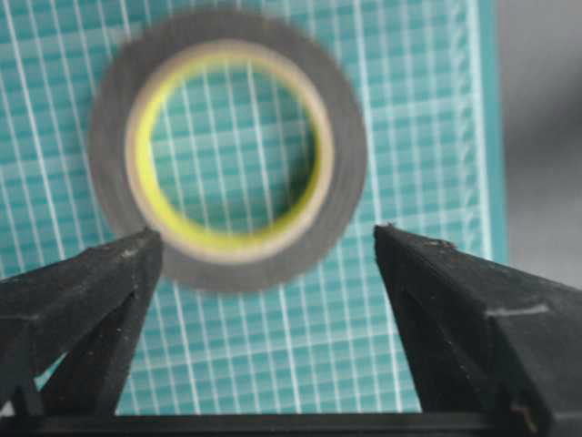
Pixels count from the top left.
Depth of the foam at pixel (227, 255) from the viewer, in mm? 250 millimetres
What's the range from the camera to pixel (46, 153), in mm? 265 millimetres
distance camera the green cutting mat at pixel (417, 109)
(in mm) 262 millimetres
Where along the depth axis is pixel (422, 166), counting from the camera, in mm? 267 millimetres
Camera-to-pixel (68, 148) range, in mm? 265 millimetres
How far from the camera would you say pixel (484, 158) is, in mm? 266 millimetres
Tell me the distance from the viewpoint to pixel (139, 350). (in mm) 284 millimetres
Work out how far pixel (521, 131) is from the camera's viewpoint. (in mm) 266 millimetres
